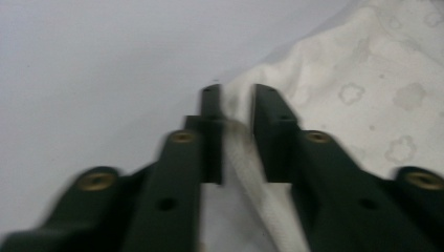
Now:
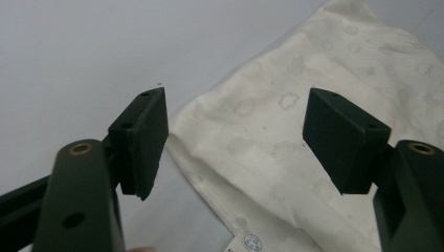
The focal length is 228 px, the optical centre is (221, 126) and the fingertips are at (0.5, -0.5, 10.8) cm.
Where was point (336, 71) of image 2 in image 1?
[412, 58]
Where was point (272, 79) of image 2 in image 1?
[335, 63]
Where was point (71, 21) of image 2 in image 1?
out of view
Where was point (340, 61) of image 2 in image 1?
[417, 45]
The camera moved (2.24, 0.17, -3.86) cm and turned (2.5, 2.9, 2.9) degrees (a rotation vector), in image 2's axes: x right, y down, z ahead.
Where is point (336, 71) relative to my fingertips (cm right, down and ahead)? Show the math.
Match in image 1: (412, 58)
Lens distortion: small
Corrected for the turn = (412, 58) rotated by (-2.5, -2.9, -2.9) degrees = (388, 62)
Shift in x = 388 - 336 = 52 px
Pixels from centre = 388 - 221 = 167 px
Depth = (focal length * move right - pixels from centre * move ahead) / shift = (228 * 2.24 - 167 * (-3.86)) / 52 = (510.72 - (-644.62)) / 52 = 1155.34 / 52 = 22.2 cm
Right of the camera = (x - centre x) * depth / focal length = (336 - 221) * 22.2 / 228 = 11.2 cm
Down from the camera = (y - centre y) * depth / focal length = (71 - 126) * 22.2 / 228 = -5.4 cm
Offset = (right, down, depth) - fingertips = (11.2, -5.4, 22.2) - (0.5, -0.5, 10.8) = (10.7, -4.9, 11.4) cm
Between the fingers? no
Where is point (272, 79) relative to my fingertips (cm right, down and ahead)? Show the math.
Match in image 1: (335, 63)
Lens distortion: small
Corrected for the turn = (335, 63) rotated by (-2.5, -2.9, -2.9) degrees = (317, 70)
Shift in x = 317 - 272 = 45 px
Pixels from centre = 317 - 221 = 96 px
Depth = (focal length * move right - pixels from centre * move ahead) / shift = (228 * 2.24 - 96 * (-3.86)) / 45 = (510.72 - (-370.56)) / 45 = 881.28 / 45 = 19.6 cm
Right of the camera = (x - centre x) * depth / focal length = (272 - 221) * 19.6 / 228 = 4.4 cm
Down from the camera = (y - centre y) * depth / focal length = (79 - 126) * 19.6 / 228 = -4.0 cm
Offset = (right, down, depth) - fingertips = (4.4, -4.0, 19.6) - (0.5, -0.5, 10.8) = (3.9, -3.5, 8.8) cm
Between the fingers? no
